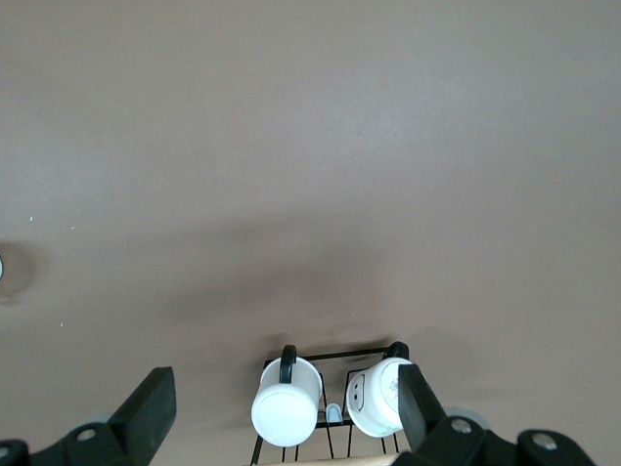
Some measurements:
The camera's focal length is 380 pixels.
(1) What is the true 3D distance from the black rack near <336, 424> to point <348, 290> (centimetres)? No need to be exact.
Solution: My estimate is 21 centimetres.
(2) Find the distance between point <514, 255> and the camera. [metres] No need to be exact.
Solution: About 0.58 metres.
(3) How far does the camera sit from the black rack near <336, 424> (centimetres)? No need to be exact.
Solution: The depth is 58 centimetres.
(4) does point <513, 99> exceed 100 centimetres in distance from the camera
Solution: no
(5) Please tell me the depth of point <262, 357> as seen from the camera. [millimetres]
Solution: That's 638 millimetres.
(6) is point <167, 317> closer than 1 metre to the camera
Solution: yes
